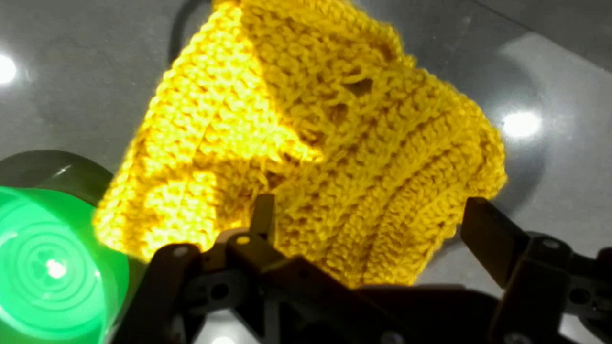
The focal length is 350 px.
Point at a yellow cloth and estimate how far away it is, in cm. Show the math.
Position in the image: (311, 138)
Opposite edges: (144, 118), (504, 163)
Span in pixels = √((504 − 144)² + (163 − 118)²) = 363 px
Real span ≈ 18.1 cm
Depth = focal length × real span / span in pixels = 350 × 18.1 / 363 = 17.5 cm
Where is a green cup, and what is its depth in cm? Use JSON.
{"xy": [45, 295], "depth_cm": 21.3}
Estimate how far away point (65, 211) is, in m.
0.185
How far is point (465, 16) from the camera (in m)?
0.198
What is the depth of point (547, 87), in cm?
20.2
